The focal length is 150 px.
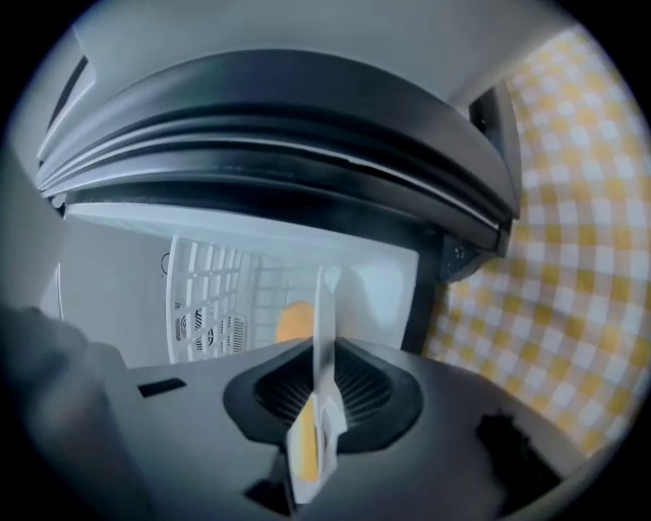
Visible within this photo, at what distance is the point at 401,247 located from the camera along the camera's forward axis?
87 mm

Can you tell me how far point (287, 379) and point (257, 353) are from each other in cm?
2.1

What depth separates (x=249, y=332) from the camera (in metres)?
0.264

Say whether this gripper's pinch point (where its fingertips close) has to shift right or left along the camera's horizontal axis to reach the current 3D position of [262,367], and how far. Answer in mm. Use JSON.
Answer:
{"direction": "left", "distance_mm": 23}

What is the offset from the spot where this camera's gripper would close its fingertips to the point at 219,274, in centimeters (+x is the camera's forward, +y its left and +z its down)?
(7.1, 13.5, -3.3)

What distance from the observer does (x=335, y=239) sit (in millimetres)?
83

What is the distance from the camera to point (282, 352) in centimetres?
7.8

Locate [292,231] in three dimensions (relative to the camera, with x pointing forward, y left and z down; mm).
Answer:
(80, 18, -15)

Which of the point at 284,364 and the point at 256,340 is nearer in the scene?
the point at 284,364

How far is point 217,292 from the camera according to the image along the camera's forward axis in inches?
6.89

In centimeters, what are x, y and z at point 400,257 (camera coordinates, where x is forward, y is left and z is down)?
(8.9, -4.5, -0.1)

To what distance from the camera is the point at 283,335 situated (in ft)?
0.470

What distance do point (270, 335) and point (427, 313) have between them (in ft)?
0.907

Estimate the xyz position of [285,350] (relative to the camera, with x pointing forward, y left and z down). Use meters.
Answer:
(0.082, 0.025, 0.055)

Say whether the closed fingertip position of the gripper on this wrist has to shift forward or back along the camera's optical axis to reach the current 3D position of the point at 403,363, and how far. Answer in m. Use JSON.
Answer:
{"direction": "back", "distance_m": 0.043}

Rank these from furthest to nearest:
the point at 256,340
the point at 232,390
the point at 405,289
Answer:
1. the point at 256,340
2. the point at 405,289
3. the point at 232,390

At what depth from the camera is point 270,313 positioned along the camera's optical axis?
0.271m

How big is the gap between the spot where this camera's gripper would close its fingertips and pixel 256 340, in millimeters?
233

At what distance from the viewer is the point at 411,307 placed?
90mm

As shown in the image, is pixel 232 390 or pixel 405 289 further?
pixel 405 289

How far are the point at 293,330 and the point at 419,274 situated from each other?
0.124 meters

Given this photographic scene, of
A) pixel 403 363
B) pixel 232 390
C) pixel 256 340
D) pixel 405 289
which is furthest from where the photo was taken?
pixel 256 340

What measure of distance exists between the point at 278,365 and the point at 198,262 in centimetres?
13.6

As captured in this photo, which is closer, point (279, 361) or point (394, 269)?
point (279, 361)

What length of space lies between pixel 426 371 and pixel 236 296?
276 millimetres

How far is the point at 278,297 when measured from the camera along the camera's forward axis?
0.274 meters

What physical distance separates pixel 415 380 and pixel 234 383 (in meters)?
0.074
